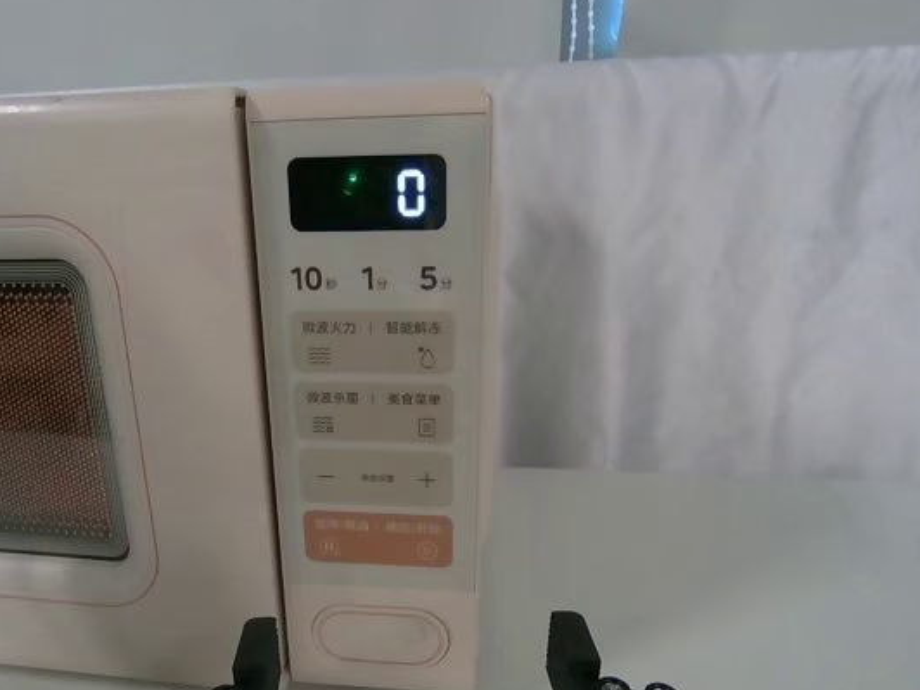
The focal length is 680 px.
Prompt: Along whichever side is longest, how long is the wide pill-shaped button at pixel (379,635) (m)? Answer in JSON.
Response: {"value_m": 0.056}

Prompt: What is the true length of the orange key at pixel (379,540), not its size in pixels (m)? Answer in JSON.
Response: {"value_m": 0.059}

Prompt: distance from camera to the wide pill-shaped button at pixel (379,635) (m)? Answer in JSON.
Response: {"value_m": 0.283}

